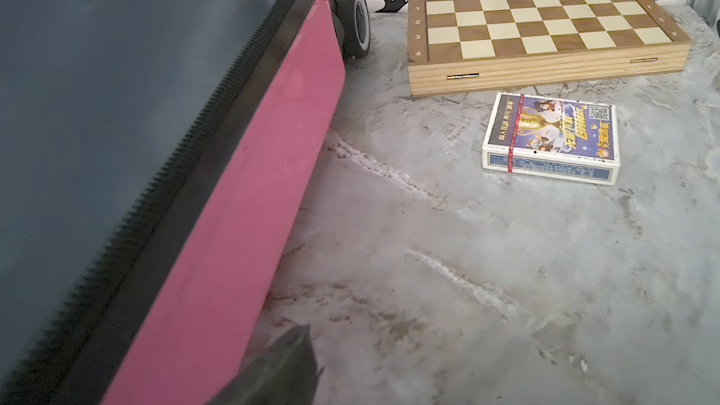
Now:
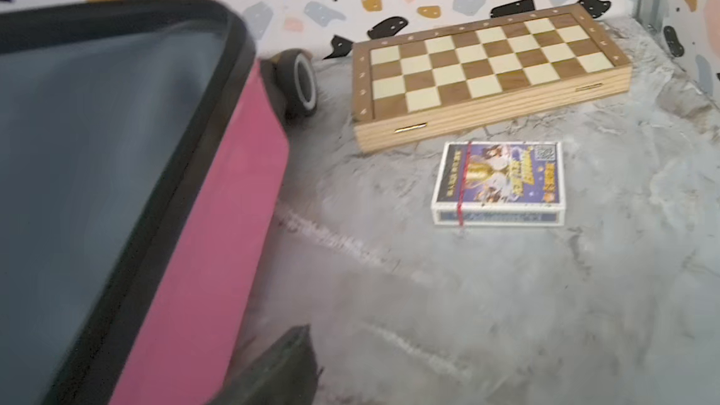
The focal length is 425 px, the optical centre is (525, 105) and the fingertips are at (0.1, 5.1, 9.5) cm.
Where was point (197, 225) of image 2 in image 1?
[254, 136]
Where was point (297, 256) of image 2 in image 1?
[345, 180]
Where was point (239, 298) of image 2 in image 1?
[288, 210]
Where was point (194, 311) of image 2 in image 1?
[246, 216]
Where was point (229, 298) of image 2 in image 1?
[279, 209]
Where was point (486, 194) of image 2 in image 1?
[538, 143]
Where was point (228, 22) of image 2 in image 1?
out of view
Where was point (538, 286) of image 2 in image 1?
[588, 238]
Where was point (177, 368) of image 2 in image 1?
[228, 266]
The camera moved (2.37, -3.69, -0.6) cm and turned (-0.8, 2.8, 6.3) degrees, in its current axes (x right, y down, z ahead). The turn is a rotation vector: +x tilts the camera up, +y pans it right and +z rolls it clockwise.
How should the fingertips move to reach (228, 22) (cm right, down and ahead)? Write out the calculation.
Match in image 1: out of view, so can't triangulate
Estimated depth ≈ 24.7 cm
Right of the camera ≈ -17.2 cm
Down from the camera ≈ -4.5 cm
From the fingertips = (right, down, depth) - fingertips = (-17.2, -4.5, 24.7) - (0.1, 5.1, 9.5) = (-17.3, -9.6, 15.2) cm
Would closing now pinch that exact spot? no
